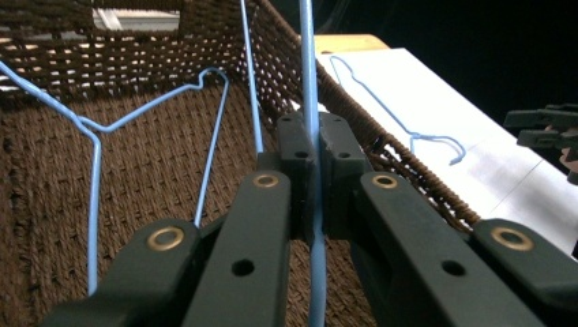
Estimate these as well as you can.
The camera sees the surface at (x=382, y=93) at a depth of 55.1 centimeters.
The distance between the lens and the surface at (x=361, y=29) is 153.5 centimeters.
In this photo, of the surface at (x=137, y=307) and the surface at (x=464, y=161), the one closer to the camera is the surface at (x=137, y=307).
The image puts the surface at (x=166, y=47) at a depth of 32.8 centimeters.
Of the surface at (x=427, y=71) and the surface at (x=509, y=169), the one farther from the camera is the surface at (x=427, y=71).
